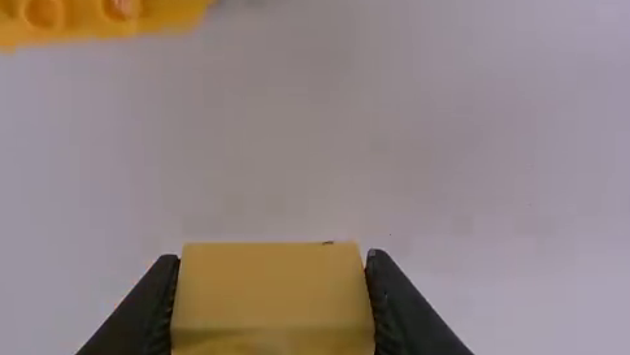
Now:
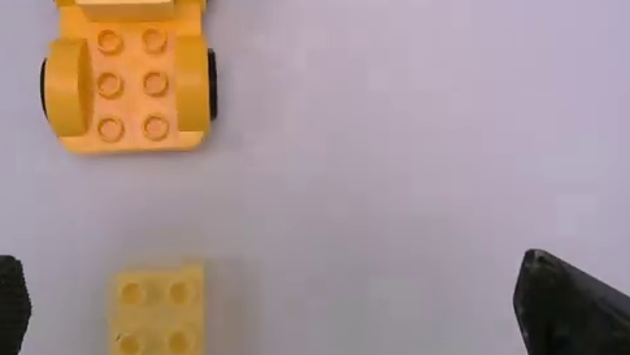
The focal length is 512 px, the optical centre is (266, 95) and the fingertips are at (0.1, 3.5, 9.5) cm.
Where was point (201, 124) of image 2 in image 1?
out of view
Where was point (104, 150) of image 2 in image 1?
[46, 39]
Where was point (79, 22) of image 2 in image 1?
out of view
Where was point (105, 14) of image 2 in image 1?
out of view
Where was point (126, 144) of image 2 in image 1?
[78, 31]
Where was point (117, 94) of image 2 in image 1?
out of view
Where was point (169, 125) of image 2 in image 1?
out of view
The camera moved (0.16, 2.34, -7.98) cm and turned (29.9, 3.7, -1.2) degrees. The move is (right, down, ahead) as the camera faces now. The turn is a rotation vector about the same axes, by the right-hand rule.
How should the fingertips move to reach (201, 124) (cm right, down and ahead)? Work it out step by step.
Same point in image 1: out of view, so can't triangulate
Depth by eye ~ 17.8 cm
Right of the camera = (x - centre x) * depth / focal length = (201 - 266) * 17.8 / 512 = -2.3 cm
Down from the camera = (y - centre y) * depth / focal length = (124 - 95) * 17.8 / 512 = 1.0 cm
From the fingertips = (right, down, depth) - fingertips = (-2.3, 1.0, 17.8) - (0.1, 3.5, 9.5) = (-2.4, -2.5, 8.3) cm
Would the fingertips close on that exact spot? no
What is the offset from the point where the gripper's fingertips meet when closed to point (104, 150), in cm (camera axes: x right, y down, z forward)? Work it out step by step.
Same point in image 1: (46, 39)
Lens distortion: small
Corrected for the turn = (46, 39) rotated by (-29.9, -3.7, 1.2) degrees = (-17, 316)
Disparity in y = 316 - 150 = 166 px
Pixels from centre = 316 - 95 = 221 px
Depth = (focal length * move down - pixels from centre * move ahead) / disparity = (512 * 2.34 - 221 * (-7.98)) / 166 = (1198.08 - (-1763.58)) / 166 = 2961.66 / 166 = 17.8 cm
Right of the camera = (x - centre x) * depth / focal length = (104 - 266) * 17.8 / 512 = -5.6 cm
Down from the camera = (y - centre y) * depth / focal length = (150 - 95) * 17.8 / 512 = 1.9 cm
From the fingertips = (right, down, depth) - fingertips = (-5.6, 1.9, 17.8) - (0.1, 3.5, 9.5) = (-5.7, -1.6, 8.3) cm
Would the fingertips close on that exact spot? no
